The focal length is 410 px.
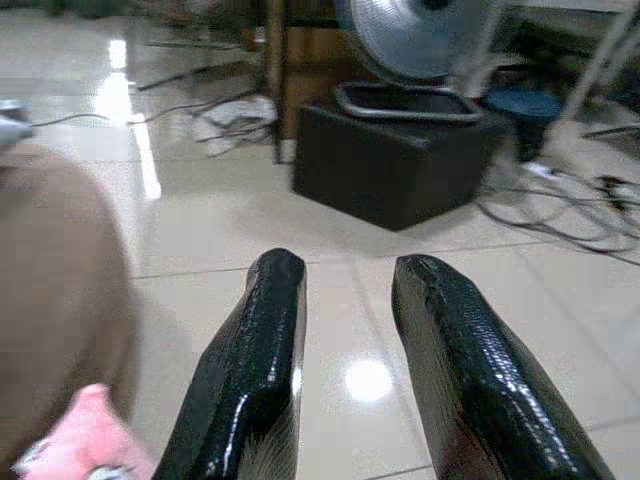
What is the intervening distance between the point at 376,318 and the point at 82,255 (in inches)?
24.62

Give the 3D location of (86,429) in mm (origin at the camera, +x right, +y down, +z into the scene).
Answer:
(-259, 216, 452)

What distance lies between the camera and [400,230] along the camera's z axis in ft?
3.834

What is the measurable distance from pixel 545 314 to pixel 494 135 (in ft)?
1.635

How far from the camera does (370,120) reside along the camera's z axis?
1.024 metres

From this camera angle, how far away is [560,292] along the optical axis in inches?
41.59

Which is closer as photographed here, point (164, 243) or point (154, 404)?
point (154, 404)

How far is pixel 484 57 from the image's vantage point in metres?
1.011

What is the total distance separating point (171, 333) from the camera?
873 millimetres

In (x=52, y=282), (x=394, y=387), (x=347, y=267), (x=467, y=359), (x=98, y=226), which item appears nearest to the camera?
(x=467, y=359)

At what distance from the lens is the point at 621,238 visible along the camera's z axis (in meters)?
1.252

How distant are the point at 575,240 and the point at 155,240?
1.217 metres

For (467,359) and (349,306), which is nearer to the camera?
(467,359)

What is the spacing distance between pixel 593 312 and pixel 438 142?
22.95 inches

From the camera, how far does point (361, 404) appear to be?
805mm

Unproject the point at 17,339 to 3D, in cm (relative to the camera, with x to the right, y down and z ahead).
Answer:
(-31.9, 11.0, 42.9)

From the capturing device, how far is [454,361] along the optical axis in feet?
0.203
